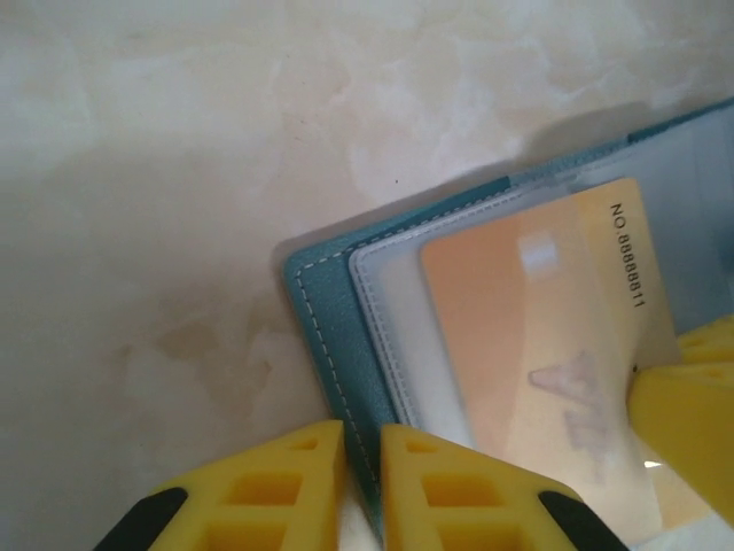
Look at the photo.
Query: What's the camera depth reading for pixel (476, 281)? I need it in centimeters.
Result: 9.8
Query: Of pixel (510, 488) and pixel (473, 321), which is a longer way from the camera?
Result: pixel (473, 321)
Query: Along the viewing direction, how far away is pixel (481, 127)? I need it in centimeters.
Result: 10.7
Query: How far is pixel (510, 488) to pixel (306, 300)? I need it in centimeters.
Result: 4.9
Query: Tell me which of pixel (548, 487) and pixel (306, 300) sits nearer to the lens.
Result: pixel (548, 487)
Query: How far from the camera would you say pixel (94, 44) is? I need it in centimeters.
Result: 7.5
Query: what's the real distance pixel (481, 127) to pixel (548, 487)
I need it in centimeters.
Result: 7.8
